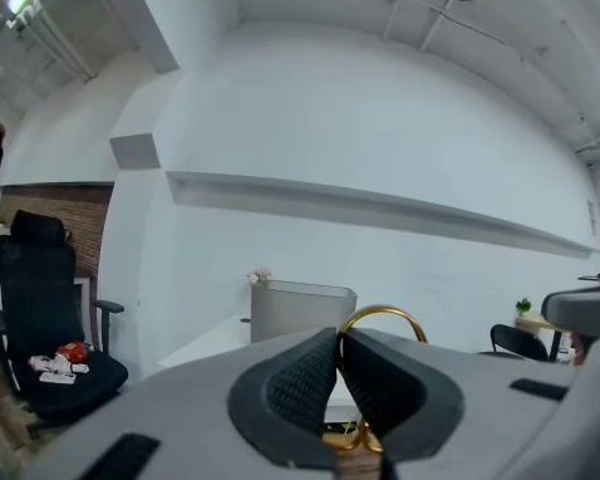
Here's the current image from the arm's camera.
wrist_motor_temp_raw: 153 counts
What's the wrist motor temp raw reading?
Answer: It reads 153 counts.
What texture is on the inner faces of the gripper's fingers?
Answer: A fine, bumpy grid-like texture.
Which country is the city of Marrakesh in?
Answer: Morocco.
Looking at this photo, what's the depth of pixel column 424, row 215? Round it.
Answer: 103 cm
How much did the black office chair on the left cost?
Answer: Can't tell from a photo.
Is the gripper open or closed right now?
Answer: The jaws are nearly closed, pinching a gold-coloured loop.
